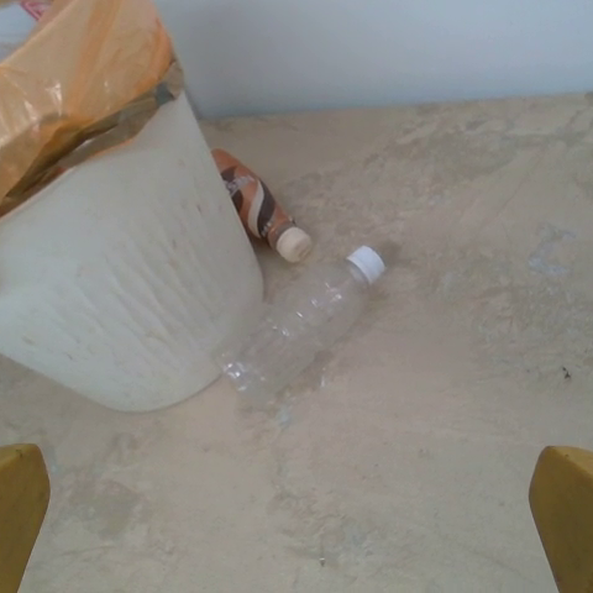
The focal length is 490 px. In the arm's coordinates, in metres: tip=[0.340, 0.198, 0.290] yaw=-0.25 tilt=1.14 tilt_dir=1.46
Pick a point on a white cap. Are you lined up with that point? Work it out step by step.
White cap: at (367, 263)
Spot straight below the gripper: below the picture
Offset right in the picture ≈ -0.002 m
Offset up in the picture ≈ 0.241 m
Picture right, in the arm's axes = (cos(yaw), sin(yaw)) = (cos(-0.25), sin(-0.25)) = (0.969, -0.247)
Picture up, in the arm's axes = (-sin(yaw), cos(yaw)) = (0.247, 0.969)
Move = offset right × picture right + offset up × picture up = -0.002 × (0.969, -0.247) + 0.241 × (0.247, 0.969) = (0.058, 0.234) m
Target = tip + move = (0.340, 0.198) + (0.058, 0.234) = (0.398, 0.432) m
Length of the move = √(0.058² + 0.234²) = 0.241 m
Lined up (within 0.02 m)? 0.241 ≥ 0.02, so no
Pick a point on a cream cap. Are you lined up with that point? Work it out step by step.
Cream cap: at (294, 245)
Spot straight below the gripper: below the picture
Offset right in the picture ≈ -0.070 m
Offset up in the picture ≈ 0.294 m
Picture right, in the arm's axes = (cos(yaw), sin(yaw)) = (cos(-0.25), sin(-0.25)) = (0.969, -0.247)
Picture up, in the arm's axes = (-sin(yaw), cos(yaw)) = (0.247, 0.969)
Move = offset right × picture right + offset up × picture up = -0.070 × (0.969, -0.247) + 0.294 × (0.247, 0.969) = (0.005, 0.302) m
Target = tip + move = (0.340, 0.198) + (0.005, 0.302) = (0.345, 0.500) m
Length of the move = √(0.005² + 0.302²) = 0.302 m
Lined up (within 0.02 m)? 0.302 ≥ 0.02, so no
